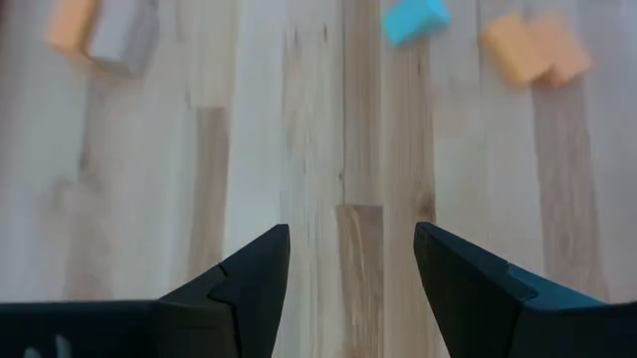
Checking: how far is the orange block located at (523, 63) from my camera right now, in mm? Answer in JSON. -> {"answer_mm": 270}
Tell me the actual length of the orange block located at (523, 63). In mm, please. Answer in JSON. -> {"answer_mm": 59}
